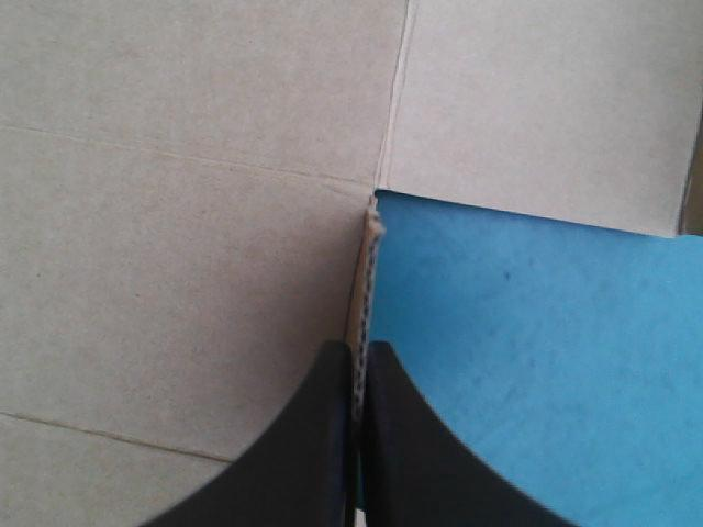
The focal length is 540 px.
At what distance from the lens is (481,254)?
0.635 feet

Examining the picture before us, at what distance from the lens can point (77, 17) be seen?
0.19m

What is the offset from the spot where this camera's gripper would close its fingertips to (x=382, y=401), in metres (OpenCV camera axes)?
(0.004, -0.005, -0.031)

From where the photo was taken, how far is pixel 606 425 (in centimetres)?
19.7

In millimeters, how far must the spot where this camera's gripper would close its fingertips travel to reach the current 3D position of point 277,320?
78

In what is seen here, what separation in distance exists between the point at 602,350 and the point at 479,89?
0.336 ft

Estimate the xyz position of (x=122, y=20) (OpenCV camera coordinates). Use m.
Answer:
(-0.079, -0.076, 0.190)

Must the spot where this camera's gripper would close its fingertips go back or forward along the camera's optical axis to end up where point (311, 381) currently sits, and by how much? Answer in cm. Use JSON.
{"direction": "back", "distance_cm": 2.4}

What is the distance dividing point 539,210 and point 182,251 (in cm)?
12.8

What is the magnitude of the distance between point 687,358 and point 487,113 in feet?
0.37

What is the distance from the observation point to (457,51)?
0.19 meters

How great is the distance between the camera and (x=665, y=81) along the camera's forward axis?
0.19 m

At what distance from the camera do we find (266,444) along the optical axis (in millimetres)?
79

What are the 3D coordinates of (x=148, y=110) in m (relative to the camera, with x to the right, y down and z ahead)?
(-0.071, -0.045, 0.192)

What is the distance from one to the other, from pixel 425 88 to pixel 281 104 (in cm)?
5.1

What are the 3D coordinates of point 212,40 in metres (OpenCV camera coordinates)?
(-0.048, -0.069, 0.189)

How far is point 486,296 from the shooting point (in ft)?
0.64

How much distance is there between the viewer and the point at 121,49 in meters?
0.19

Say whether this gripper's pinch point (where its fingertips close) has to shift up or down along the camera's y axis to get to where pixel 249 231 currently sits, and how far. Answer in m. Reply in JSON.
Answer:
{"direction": "up", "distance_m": 0.035}

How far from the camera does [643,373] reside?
19.5cm

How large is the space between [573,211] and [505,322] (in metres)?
0.05

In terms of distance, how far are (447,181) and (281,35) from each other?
0.08 m
